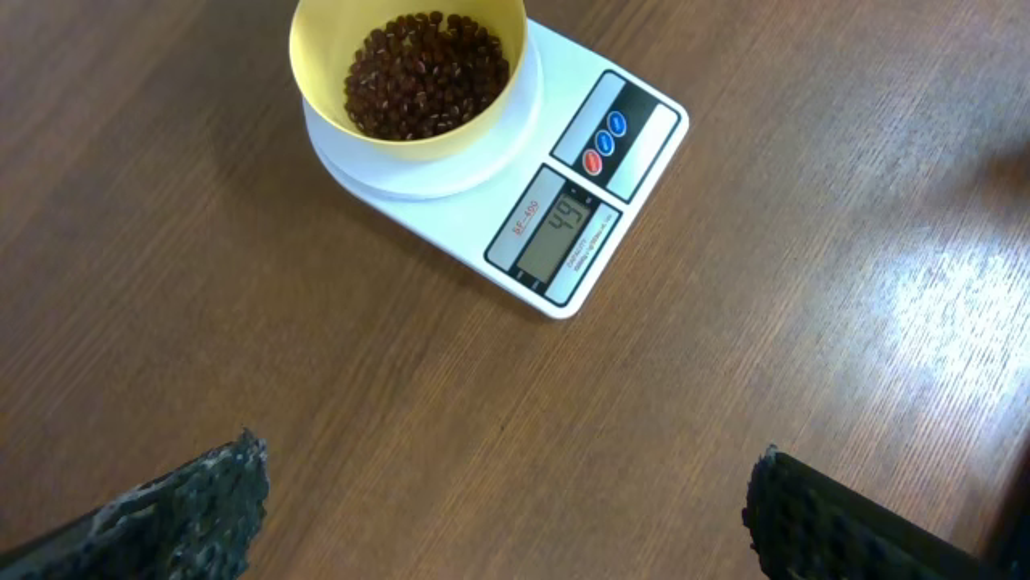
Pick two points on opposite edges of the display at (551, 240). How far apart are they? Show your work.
Actual span ≈ 5.1 cm
Opposite edges: (530, 275), (577, 202)
Span in pixels = √((577 - 530)² + (275 - 202)²) = 87 px
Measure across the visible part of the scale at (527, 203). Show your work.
Actual span ≈ 15.3 cm
Opposite edges: (422, 238), (550, 31)
Span in pixels = √((550 - 422)² + (238 - 31)²) = 243 px
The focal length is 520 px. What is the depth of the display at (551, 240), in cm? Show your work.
Depth = focal length × actual span / span in pixels = 520 × 5.1 / 87 = 30.5 cm
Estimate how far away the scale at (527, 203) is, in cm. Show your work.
Depth = focal length × actual span / span in pixels = 520 × 15.3 / 243 = 32.7 cm
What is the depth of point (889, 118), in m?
0.328
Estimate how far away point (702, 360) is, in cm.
30.3
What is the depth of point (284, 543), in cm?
29.2
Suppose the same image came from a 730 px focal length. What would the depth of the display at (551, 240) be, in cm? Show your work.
Depth = focal length × actual span / span in pixels = 730 × 5.1 / 87 = 42.8 cm
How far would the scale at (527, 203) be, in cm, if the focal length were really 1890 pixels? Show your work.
Depth = focal length × actual span / span in pixels = 1890 × 15.3 / 243 = 119.0 cm
